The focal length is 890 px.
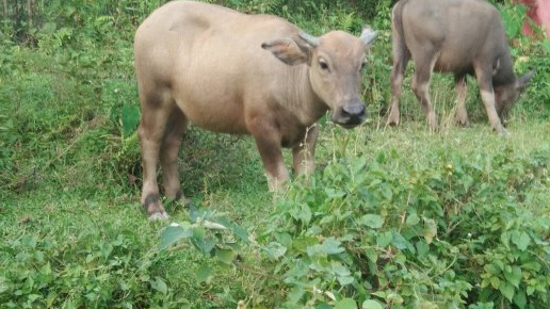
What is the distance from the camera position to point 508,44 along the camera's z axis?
32.6 feet

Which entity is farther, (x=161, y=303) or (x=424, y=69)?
(x=424, y=69)

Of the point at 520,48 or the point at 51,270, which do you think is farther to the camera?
the point at 520,48

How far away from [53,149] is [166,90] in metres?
1.02

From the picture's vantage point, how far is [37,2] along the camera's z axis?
10.4 meters

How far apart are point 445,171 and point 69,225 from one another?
2511 mm

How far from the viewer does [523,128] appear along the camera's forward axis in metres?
8.80

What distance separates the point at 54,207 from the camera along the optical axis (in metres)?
5.98

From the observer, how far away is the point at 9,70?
6.28 metres

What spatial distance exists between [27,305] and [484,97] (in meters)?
5.90

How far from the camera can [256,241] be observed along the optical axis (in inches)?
160

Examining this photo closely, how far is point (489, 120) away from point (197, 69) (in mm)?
4112

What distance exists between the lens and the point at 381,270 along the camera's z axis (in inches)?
158

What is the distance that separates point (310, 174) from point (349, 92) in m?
0.69

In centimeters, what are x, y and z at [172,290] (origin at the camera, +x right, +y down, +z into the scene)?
(-54, 71, 466)

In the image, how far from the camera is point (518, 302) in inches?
162

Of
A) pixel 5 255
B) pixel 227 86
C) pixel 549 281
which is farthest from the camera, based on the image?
pixel 227 86

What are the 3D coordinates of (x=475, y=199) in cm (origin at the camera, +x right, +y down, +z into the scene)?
(97, 22, 429)

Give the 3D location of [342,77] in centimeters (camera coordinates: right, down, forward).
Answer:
(43, -49, 566)

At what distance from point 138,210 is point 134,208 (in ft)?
0.14

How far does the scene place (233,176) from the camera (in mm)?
6852

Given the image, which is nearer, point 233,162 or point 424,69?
point 233,162

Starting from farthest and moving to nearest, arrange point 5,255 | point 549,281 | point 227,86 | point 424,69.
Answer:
point 424,69 > point 227,86 > point 5,255 > point 549,281
